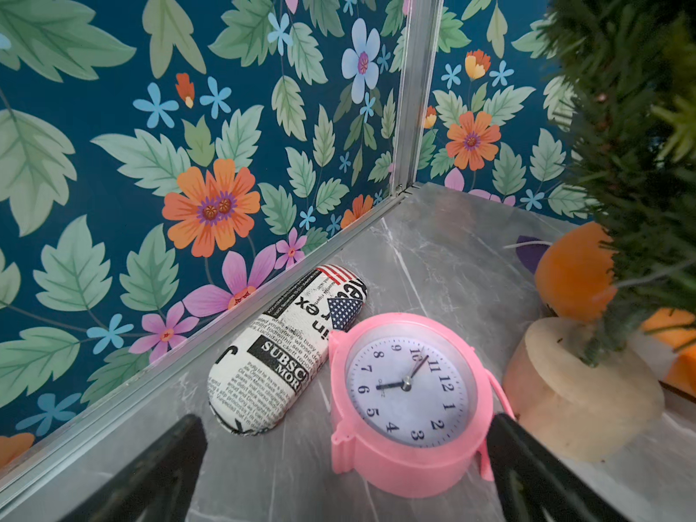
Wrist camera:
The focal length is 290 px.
The distance between the lens and the pink clock located at column 409, row 396 is 18 cm.
In the comparison between the surface at column 666, row 72 and the newspaper-print case located at column 281, row 353, the closer to the camera is the surface at column 666, row 72.
Checking the surface at column 535, row 103 against the surface at column 588, row 445, the one with less depth is the surface at column 588, row 445.
The camera sees the surface at column 628, row 450 at a depth of 19 cm.
The distance from the pink clock located at column 409, row 396 to the newspaper-print case located at column 281, row 353 is 9 cm.
Going straight from the surface at column 666, row 72 to the surface at column 438, row 416 covers 17 cm.
Going straight from the surface at column 629, row 98 to the surface at column 403, row 44 covers 43 cm.
Of the surface at column 438, row 416 and the surface at column 629, row 98, nearest the camera position is the surface at column 629, row 98.
